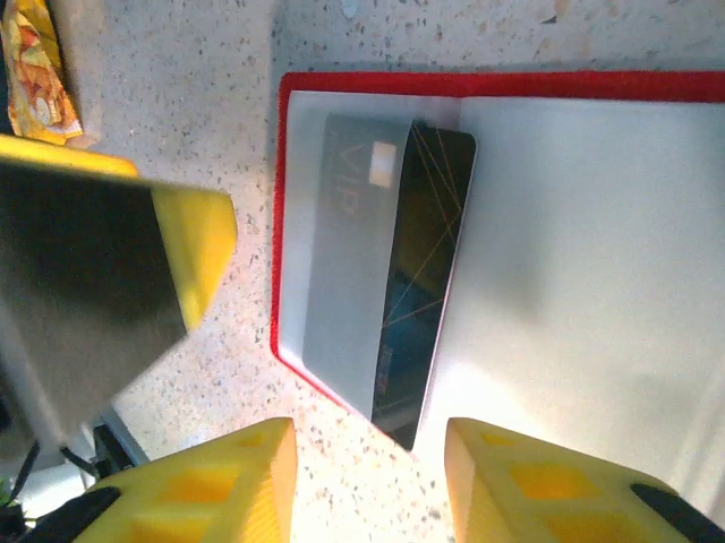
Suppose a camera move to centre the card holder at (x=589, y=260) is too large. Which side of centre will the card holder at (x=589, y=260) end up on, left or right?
left
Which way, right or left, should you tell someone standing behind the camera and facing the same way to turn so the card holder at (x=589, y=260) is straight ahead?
right
